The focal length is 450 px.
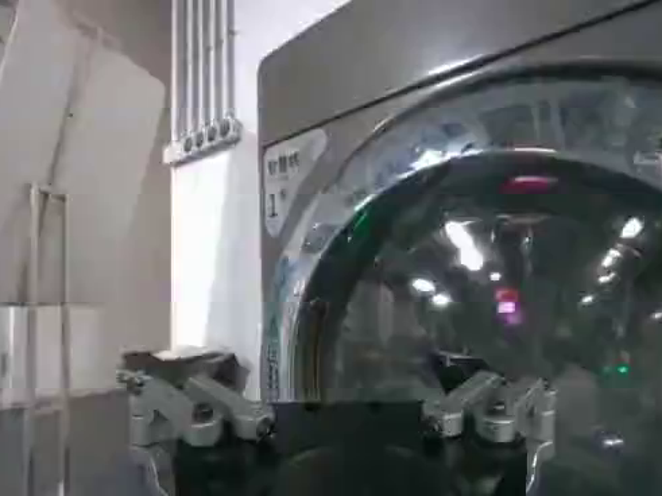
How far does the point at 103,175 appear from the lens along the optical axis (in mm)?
1064

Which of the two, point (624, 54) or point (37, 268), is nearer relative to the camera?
point (624, 54)

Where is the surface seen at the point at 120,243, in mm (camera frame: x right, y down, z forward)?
(-545, -12, 1134)

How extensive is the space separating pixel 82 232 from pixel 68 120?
0.258 meters

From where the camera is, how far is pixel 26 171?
936 mm

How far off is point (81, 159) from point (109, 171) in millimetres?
72

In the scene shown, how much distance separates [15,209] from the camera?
935 mm

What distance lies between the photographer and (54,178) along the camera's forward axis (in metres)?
0.981

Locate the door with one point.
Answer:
(526, 295)

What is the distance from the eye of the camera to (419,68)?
0.471 meters

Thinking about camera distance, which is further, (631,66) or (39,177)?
(39,177)

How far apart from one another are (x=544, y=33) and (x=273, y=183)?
0.359 meters

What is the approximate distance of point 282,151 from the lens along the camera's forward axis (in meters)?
0.606

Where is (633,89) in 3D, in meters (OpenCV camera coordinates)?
(0.226, -0.119, 0.342)

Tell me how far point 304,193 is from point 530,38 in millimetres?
298

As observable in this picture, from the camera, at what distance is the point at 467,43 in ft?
1.429

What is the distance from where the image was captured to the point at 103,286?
3.637 ft
